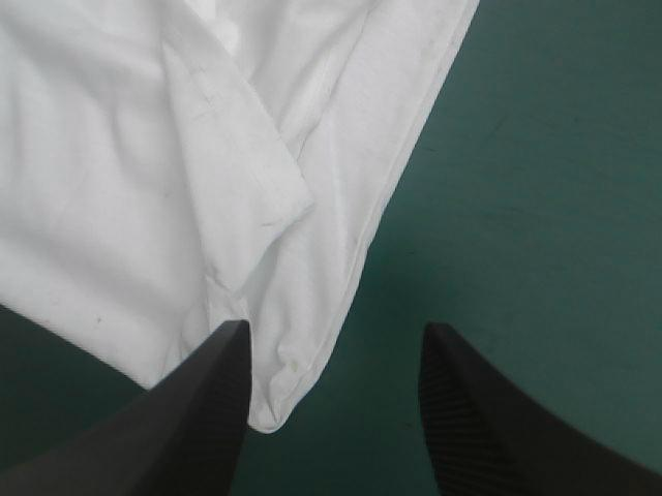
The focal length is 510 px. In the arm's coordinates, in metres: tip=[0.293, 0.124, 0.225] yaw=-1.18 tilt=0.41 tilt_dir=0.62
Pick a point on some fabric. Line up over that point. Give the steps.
Fabric: at (203, 154)
Where the gripper would land: (358, 297)
Offset right in the picture ≈ -0.083 m
Offset up in the picture ≈ 0.073 m
Picture right, in the arm's axes = (cos(yaw), sin(yaw)) = (cos(-1.18), sin(-1.18)) = (0.381, -0.925)
Picture up, in the arm's axes = (-sin(yaw), cos(yaw)) = (0.925, 0.381)
Move = offset right × picture right + offset up × picture up = -0.083 × (0.381, -0.925) + 0.073 × (0.925, 0.381) = (0.036, 0.105) m
Goal = tip + move = (0.293, 0.124) + (0.036, 0.105) = (0.329, 0.229) m
Distance to move = √(0.036² + 0.105²) = 0.111 m
Lined up before the move (within 0.02 m)? 0.111 ≥ 0.02, so no
